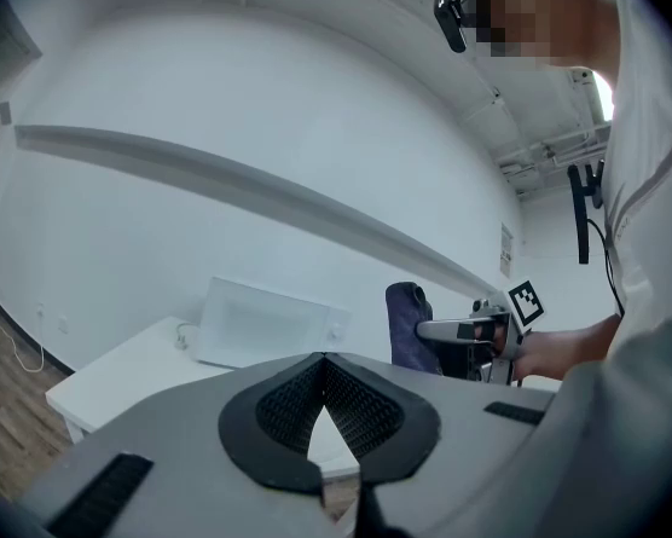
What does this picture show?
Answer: It shows a wide-angle view from a gripper in a white room, with a person on the right holding a second gripper device near a dark purple item.
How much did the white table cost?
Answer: I can't tell the table's price from the photo.
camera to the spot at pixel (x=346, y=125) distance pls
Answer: 88 cm.
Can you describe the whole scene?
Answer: A gripper with black, textured fingers fills the lower part of the view, in a room with plain white walls and a wood-look floor. A white table stands by the wall with a flat white panel on it. On the right, a person in light clothing holds another gripper device with a black-and-white square marker, next to a dark purple object.
